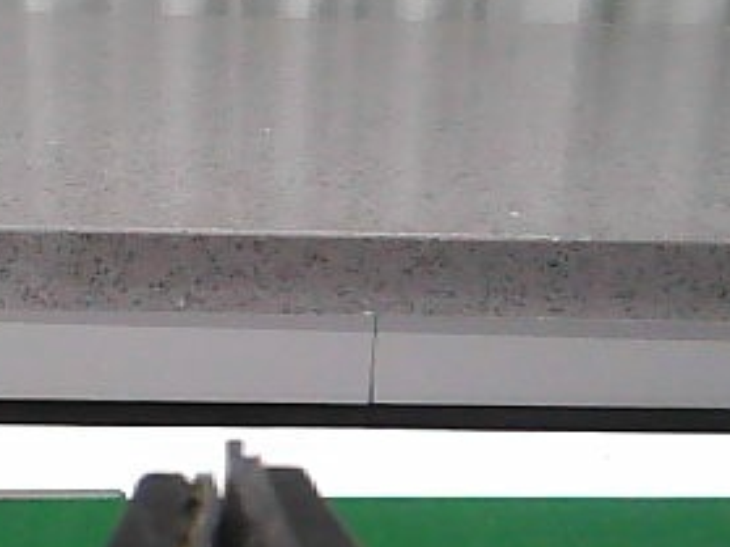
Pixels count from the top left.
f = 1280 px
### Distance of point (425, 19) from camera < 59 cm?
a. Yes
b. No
b

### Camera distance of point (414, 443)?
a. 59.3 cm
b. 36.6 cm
a

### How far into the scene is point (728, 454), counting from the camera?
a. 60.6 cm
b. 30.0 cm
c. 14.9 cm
a

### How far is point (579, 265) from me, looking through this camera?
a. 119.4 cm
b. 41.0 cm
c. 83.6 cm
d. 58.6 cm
d

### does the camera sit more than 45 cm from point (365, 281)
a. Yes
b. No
a

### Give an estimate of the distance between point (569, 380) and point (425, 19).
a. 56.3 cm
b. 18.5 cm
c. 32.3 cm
a

